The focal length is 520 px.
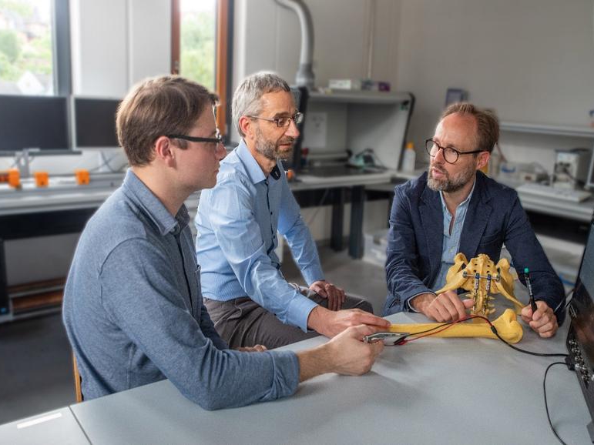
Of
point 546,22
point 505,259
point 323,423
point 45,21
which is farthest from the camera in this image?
point 546,22

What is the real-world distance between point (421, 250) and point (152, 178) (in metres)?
1.01

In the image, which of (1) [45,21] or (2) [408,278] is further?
(1) [45,21]

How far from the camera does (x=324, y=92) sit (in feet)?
12.3

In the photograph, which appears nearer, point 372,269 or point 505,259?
point 505,259

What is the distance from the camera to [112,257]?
3.05 feet

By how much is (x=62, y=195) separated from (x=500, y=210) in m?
2.17

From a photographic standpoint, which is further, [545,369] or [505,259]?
[505,259]

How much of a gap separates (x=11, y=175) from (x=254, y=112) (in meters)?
1.59

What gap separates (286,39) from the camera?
13.3ft

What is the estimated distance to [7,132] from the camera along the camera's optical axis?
2874mm

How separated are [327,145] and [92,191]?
2.30m

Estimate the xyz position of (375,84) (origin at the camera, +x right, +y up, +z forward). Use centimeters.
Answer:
(62, 109, 412)

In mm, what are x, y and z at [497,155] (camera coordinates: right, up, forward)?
(1574, 523, 4111)

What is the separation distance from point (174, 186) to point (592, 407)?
89 centimetres

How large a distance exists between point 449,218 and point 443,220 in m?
0.03

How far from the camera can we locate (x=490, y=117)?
180 centimetres

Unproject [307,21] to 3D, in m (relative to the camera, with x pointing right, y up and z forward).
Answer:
(0.07, 1.49, 3.88)

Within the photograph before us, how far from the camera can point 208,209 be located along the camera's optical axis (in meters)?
1.75

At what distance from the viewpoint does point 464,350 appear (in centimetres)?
121

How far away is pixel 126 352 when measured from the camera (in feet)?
3.29

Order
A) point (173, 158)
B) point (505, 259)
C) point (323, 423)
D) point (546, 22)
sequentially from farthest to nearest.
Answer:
point (546, 22) > point (505, 259) > point (173, 158) > point (323, 423)

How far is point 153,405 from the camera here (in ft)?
3.05
